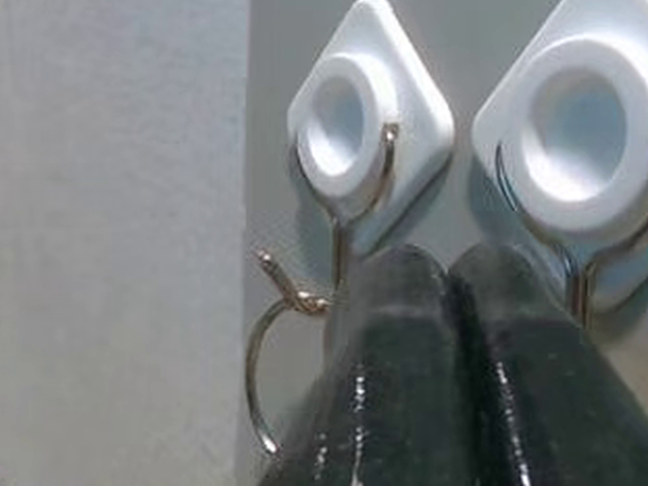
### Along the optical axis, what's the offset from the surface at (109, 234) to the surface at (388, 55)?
-5.4 inches

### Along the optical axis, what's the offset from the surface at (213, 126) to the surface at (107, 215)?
2.5 inches

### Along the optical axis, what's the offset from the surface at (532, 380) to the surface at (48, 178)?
11.0 inches

